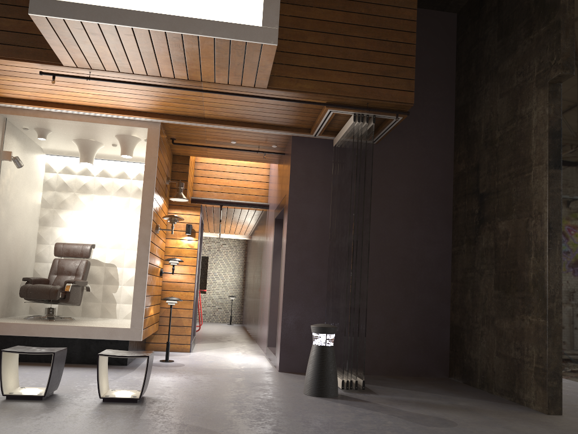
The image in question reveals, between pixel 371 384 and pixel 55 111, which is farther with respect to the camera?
pixel 55 111

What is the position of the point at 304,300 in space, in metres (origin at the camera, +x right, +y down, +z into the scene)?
(0.20, 1.07, 6.38)

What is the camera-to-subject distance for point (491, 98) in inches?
240

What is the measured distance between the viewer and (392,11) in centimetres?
557

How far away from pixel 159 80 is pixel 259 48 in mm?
1324

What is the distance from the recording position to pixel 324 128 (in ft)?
20.2

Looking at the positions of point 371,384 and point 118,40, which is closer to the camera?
point 118,40

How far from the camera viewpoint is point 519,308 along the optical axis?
16.8ft

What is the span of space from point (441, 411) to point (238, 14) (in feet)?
16.2

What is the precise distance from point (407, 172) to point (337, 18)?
230 cm

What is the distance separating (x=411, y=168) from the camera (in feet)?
22.5

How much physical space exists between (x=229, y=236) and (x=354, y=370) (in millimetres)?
9227

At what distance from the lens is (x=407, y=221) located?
6.73 m

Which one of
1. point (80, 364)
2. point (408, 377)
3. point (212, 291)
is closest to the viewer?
point (80, 364)

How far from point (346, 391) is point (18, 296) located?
15.5ft

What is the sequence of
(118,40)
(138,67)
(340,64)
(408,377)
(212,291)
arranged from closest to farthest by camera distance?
(118,40) → (138,67) → (340,64) → (408,377) → (212,291)

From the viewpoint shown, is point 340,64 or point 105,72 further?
point 340,64

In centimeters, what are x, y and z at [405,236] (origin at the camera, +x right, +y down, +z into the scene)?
(157, 26, 669)

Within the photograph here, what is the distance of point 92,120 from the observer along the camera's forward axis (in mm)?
6187

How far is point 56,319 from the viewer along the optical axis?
6.64 m

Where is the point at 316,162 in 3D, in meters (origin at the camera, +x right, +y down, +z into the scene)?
(0.36, -0.72, 6.67)

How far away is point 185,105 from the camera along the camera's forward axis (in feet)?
19.2

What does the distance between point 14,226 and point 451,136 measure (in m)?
6.03
